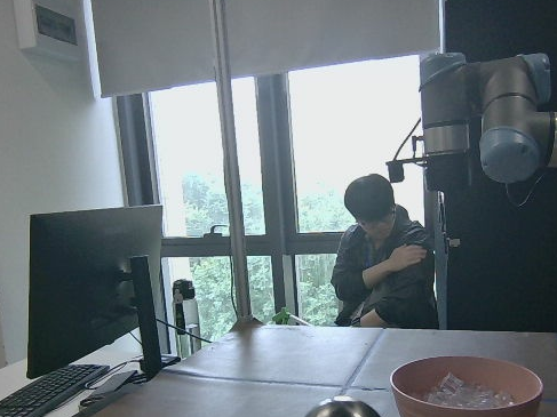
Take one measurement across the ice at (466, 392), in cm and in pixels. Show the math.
Actual size ≈ 10.7 cm
Opposite edges: (434, 387), (512, 400)
Apparent size = √((512 − 434)² + (400 − 387)²) = 79 px
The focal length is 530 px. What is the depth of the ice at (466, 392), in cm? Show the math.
Depth = focal length × actual size / apparent size = 530 × 10.7 / 79 = 71.8 cm
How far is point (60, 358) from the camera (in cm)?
106.9
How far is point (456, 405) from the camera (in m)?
0.715
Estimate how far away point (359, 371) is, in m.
1.051
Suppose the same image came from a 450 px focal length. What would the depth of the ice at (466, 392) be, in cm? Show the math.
Depth = focal length × actual size / apparent size = 450 × 10.7 / 79 = 60.9 cm
